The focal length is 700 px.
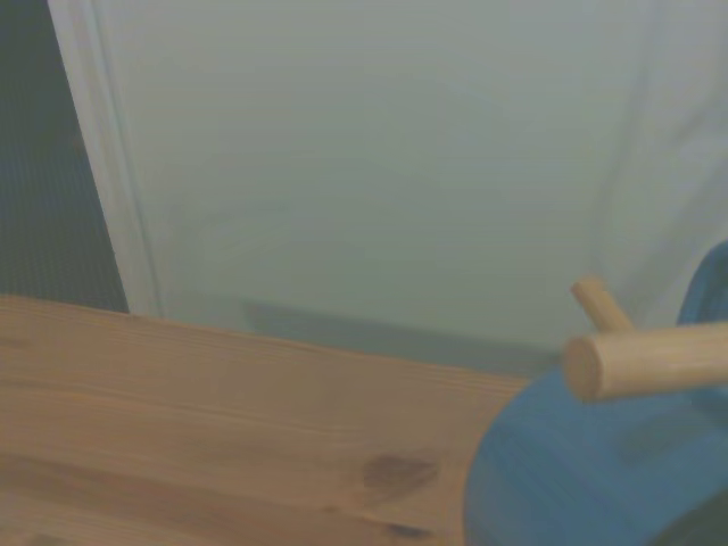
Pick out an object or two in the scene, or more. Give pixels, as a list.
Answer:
- blue mug [592, 477]

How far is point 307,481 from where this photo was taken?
0.452 m

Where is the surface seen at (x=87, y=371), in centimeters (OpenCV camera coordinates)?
(-19.8, 6.9, 50.9)

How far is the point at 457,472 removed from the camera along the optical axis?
0.461 meters

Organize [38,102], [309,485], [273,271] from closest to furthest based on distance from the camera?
[309,485] < [273,271] < [38,102]

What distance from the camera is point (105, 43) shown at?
709 millimetres

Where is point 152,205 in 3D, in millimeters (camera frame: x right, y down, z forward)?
(-251, -86, 842)

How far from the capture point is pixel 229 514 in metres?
0.433

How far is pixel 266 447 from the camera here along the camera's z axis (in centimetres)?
46.9

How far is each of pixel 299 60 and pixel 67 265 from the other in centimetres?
104.4

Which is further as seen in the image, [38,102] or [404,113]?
[38,102]

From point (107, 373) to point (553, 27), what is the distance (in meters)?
0.473

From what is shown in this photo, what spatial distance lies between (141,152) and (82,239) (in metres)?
0.888

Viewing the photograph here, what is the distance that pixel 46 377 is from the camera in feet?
1.652

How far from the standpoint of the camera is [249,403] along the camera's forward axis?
1.621 ft

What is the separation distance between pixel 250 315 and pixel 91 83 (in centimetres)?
35.6

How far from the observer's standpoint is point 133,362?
51.7cm

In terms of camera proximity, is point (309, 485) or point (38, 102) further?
point (38, 102)
